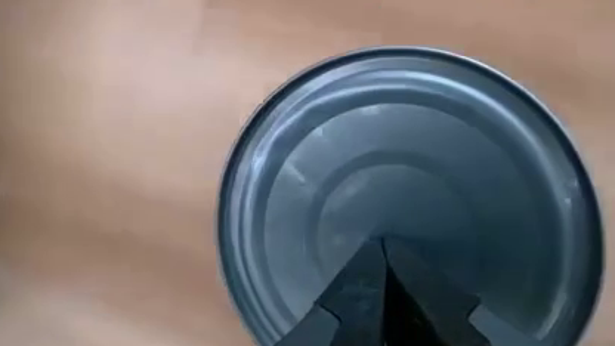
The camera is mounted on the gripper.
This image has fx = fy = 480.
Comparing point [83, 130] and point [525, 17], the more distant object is point [83, 130].
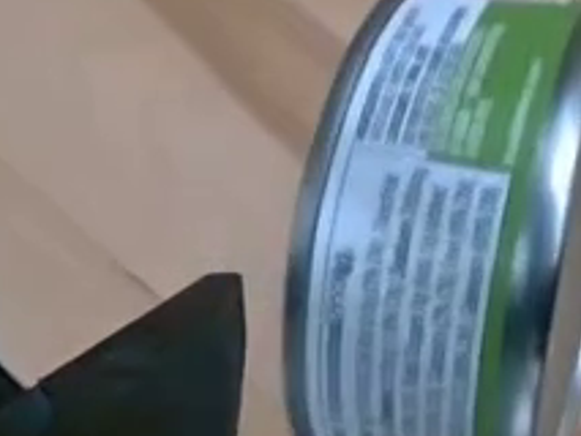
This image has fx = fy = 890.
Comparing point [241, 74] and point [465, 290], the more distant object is point [241, 74].
